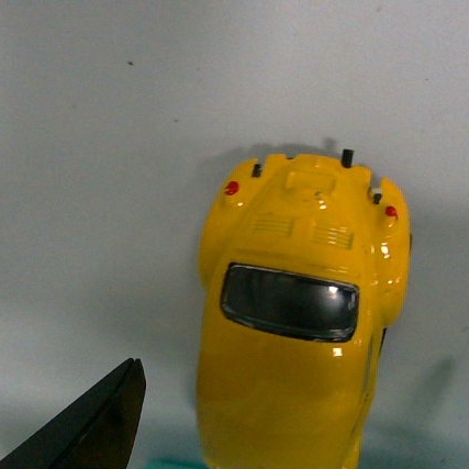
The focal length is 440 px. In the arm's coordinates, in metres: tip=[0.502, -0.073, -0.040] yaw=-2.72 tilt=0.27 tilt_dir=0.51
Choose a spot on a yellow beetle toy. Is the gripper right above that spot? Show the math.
Yellow beetle toy: at (298, 331)
Spot straight below the gripper: (312, 362)
Gap right in the picture ≈ -0.001 m
Gap up in the picture ≈ 0.023 m
Picture right, in the arm's axes = (cos(yaw), sin(yaw)) = (cos(-2.72), sin(-2.72)) = (-0.912, -0.409)
Picture up, in the arm's axes = (-sin(yaw), cos(yaw)) = (0.409, -0.912)
Move = gap right × picture right + gap up × picture up = -0.001 × (-0.912, -0.409) + 0.023 × (0.409, -0.912) = (0.010, -0.021) m
New position = tip + move = (0.502, -0.073) + (0.010, -0.021) = (0.512, -0.094) m
Length of the move = √(0.010² + (-0.021)²) = 0.023 m
Lined up (within 0.02 m)? 0.023 ≥ 0.02, so no
